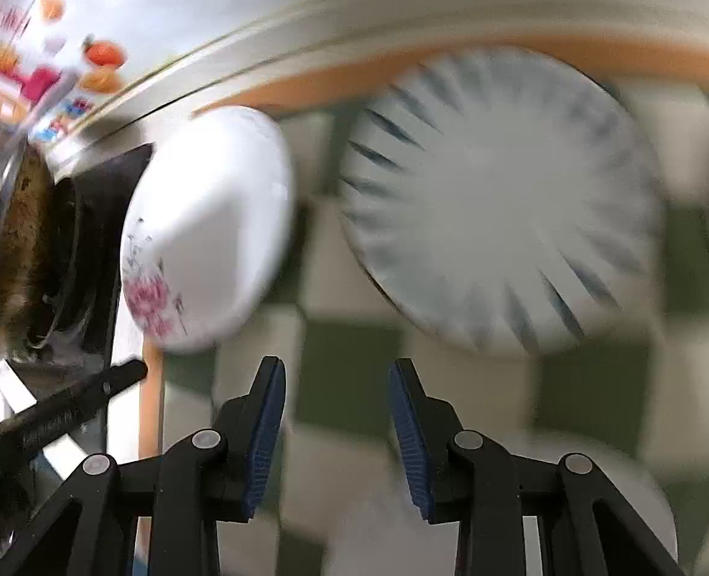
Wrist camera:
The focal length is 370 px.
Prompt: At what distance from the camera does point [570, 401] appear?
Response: It's 16.9 cm away.

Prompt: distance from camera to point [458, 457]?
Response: That's 7.1 cm.

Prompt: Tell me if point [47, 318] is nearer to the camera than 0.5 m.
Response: yes

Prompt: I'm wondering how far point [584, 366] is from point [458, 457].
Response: 14.0 cm

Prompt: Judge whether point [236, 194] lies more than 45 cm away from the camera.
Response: no

